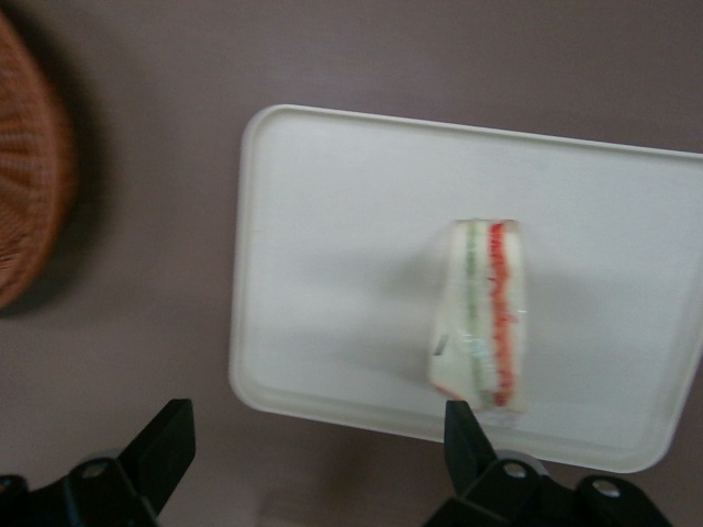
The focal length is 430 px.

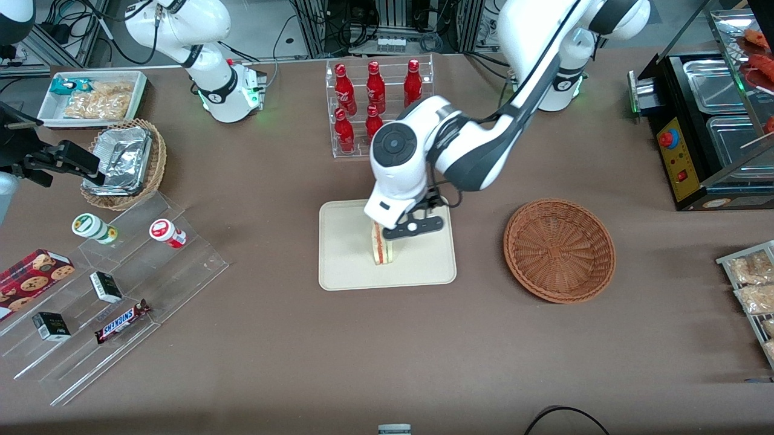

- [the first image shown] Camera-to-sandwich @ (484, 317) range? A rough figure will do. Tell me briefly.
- Measured from the camera, the sandwich @ (484, 317) is 0.32 m away.
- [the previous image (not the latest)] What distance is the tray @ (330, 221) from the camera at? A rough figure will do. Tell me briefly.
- From the lens, the tray @ (330, 221) is about 0.35 m away.
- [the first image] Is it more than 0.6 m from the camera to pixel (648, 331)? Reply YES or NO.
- NO
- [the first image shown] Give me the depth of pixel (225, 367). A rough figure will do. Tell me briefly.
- Along the camera's viewing axis, pixel (225, 367) is 0.40 m out.
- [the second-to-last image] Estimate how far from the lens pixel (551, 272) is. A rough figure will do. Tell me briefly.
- The scene depth at pixel (551, 272) is 0.34 m.
